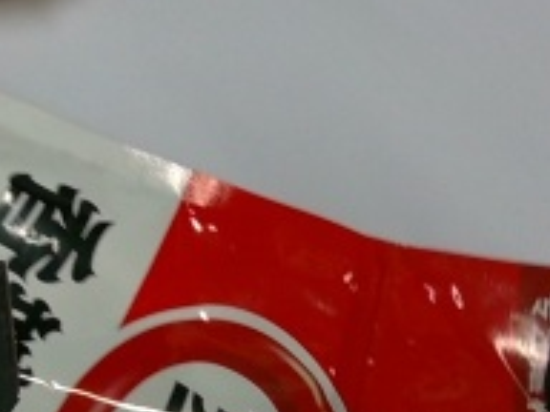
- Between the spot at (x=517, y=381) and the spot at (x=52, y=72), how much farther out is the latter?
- Approx. 3.2 cm.
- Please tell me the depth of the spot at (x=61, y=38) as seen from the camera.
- Approx. 18.3 cm.
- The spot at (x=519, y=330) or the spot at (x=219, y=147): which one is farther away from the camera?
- The spot at (x=219, y=147).
